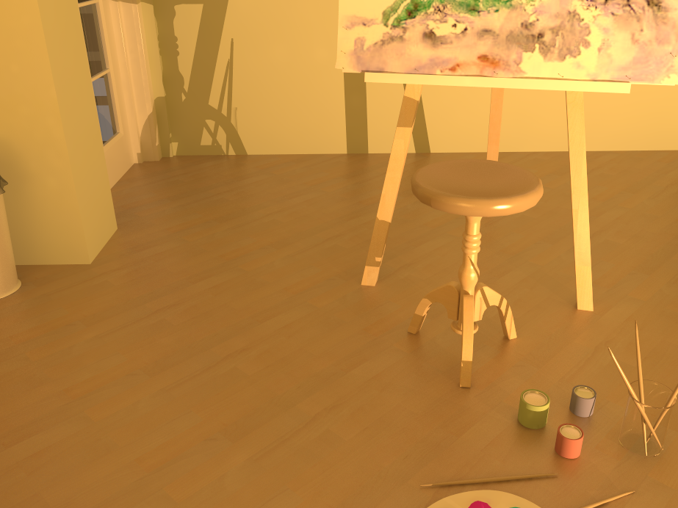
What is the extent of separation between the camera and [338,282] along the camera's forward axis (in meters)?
2.37

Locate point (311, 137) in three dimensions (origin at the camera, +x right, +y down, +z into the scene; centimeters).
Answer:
(-16, -67, 374)

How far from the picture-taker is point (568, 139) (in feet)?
6.69

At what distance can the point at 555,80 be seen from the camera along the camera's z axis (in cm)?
194

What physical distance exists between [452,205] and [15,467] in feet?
4.01

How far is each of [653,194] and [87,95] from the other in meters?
2.58

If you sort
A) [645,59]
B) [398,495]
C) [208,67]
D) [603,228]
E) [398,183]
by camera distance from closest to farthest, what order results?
[398,495] → [645,59] → [398,183] → [603,228] → [208,67]

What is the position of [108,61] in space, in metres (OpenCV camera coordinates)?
(-1.16, -0.97, 3.31)

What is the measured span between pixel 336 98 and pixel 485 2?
5.76 feet

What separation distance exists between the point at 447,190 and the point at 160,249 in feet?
4.59

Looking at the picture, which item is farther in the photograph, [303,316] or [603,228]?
[603,228]

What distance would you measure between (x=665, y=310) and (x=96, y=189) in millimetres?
2147

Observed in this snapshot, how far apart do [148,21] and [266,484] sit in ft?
9.02

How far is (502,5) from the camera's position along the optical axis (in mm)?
1947

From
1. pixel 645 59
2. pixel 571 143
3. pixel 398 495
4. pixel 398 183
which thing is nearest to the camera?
pixel 398 495

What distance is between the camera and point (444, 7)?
1991 millimetres

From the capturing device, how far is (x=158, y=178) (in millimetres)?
3437

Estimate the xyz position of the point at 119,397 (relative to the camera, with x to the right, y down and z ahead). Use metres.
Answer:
(-0.60, 0.39, 1.79)

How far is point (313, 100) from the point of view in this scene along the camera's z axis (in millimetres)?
3651

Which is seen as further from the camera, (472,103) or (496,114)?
(472,103)

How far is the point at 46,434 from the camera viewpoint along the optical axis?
166 centimetres

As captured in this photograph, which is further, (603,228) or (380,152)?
(380,152)

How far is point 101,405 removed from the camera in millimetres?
1762
